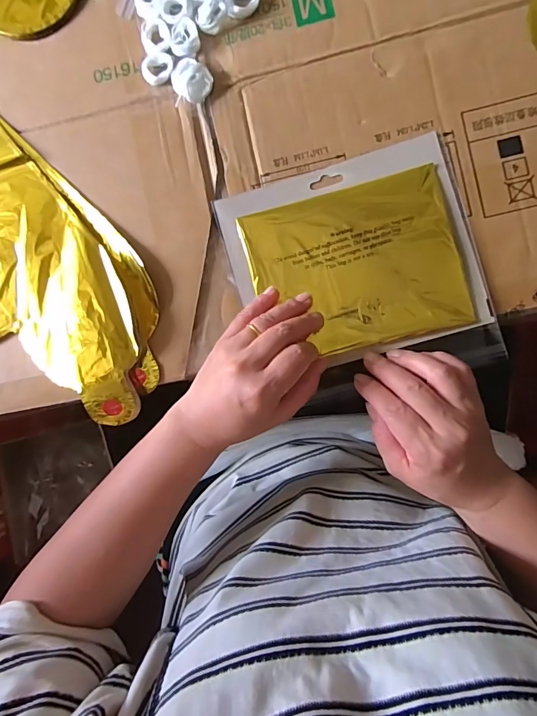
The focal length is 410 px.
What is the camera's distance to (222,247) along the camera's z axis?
0.359 m

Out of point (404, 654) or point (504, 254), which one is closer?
point (404, 654)

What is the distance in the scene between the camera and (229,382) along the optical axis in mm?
293

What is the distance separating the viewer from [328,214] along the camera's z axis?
34.4cm

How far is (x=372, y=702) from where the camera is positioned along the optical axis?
8.21 inches

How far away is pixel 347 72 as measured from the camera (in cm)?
35.1

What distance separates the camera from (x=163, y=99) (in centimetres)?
36.9

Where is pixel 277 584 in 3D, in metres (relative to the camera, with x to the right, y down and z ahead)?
(0.006, 0.155, 0.281)

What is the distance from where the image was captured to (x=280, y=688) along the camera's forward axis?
8.34 inches

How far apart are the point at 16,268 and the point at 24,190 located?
7.2 centimetres

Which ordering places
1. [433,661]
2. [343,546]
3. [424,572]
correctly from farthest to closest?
1. [343,546]
2. [424,572]
3. [433,661]

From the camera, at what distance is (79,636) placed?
283 millimetres

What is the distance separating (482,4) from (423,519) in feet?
1.448

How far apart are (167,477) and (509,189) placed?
358 mm

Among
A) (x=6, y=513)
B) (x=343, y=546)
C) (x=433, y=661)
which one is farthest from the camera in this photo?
(x=6, y=513)

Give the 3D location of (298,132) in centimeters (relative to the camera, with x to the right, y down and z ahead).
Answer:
(2.6, -19.4, 35.4)

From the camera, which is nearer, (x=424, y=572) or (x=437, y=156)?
(x=424, y=572)

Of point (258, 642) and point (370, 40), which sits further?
point (370, 40)

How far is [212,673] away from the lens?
218mm

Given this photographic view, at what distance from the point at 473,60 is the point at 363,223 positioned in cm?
16.3

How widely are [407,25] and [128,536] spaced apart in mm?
468

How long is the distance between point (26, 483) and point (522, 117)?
977 mm

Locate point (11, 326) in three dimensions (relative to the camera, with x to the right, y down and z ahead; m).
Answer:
(-0.230, -0.028, 0.368)
